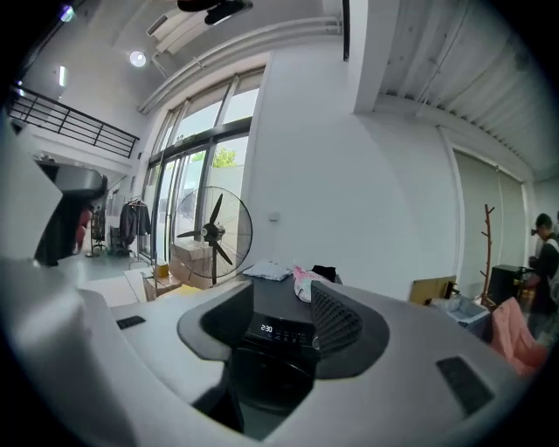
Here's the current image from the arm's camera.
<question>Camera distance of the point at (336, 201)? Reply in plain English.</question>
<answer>The distance from the camera to the point at (336, 201) is 1330 mm.</answer>
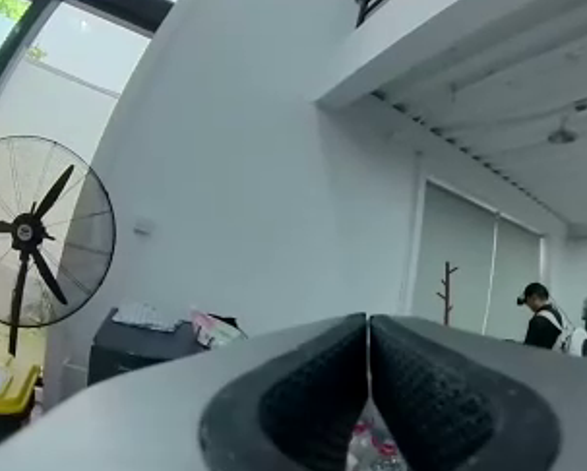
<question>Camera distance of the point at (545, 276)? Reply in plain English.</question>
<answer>The distance from the camera to the point at (545, 276) is 4286 mm.</answer>
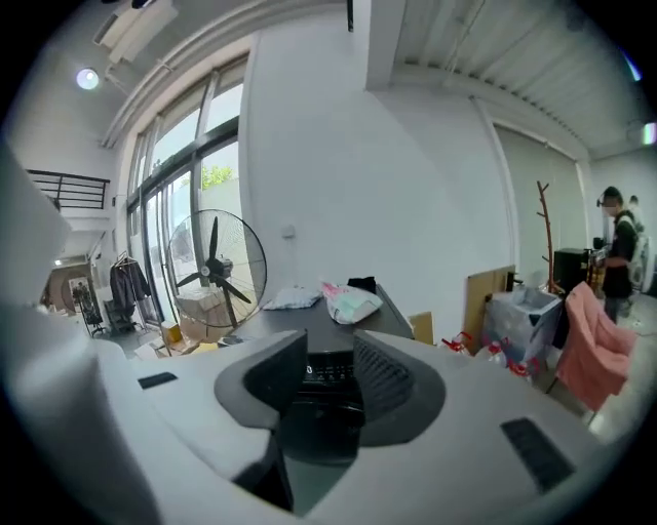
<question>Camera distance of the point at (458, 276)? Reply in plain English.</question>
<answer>The distance from the camera to the point at (458, 276) is 1289 mm.</answer>
